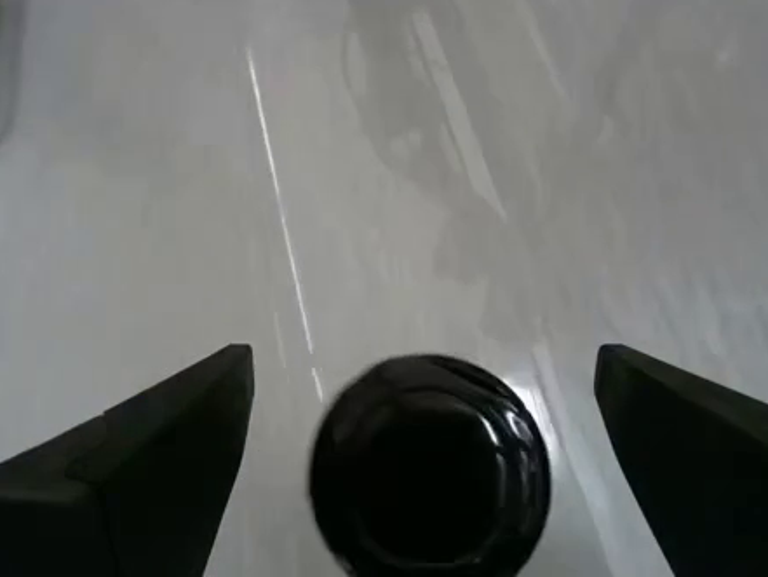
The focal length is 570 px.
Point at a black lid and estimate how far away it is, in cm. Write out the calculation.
Pixel: (431, 462)
Opposite edges: (312, 466), (547, 466)
Span in the image = 547 - 312 = 235 px
Actual span: about 4.3 cm
Depth = focal length * actual span / span in the image = 570 * 4.3 / 235 = 10.4 cm
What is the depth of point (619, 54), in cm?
25.7
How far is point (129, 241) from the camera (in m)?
0.240
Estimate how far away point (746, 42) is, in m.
0.254
